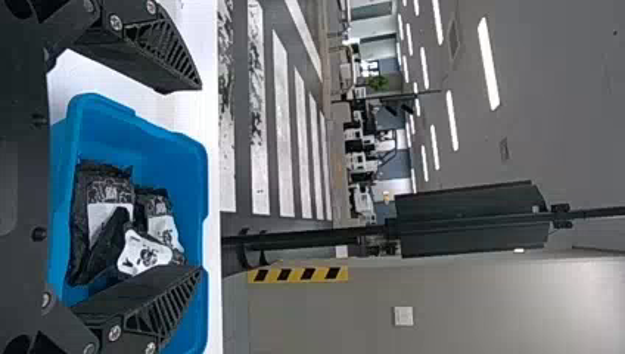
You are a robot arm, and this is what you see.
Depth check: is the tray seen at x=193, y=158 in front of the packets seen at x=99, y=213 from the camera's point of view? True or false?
False.
